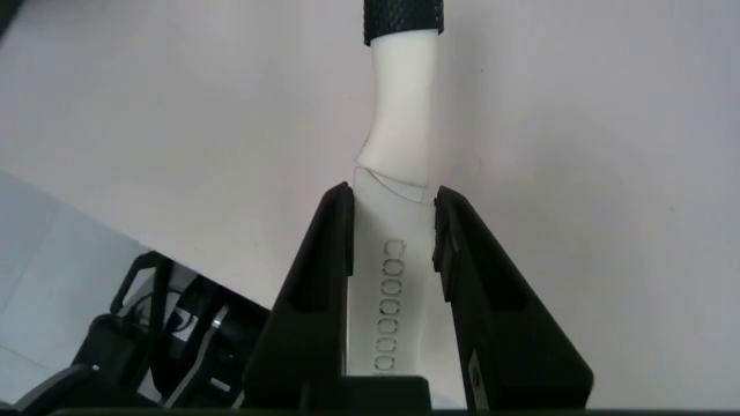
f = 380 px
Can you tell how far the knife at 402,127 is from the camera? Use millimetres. 107
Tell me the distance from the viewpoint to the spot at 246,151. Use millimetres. 208
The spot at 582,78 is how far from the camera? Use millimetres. 204
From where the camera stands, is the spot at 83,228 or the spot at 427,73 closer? spot at 427,73
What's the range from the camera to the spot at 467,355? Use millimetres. 88
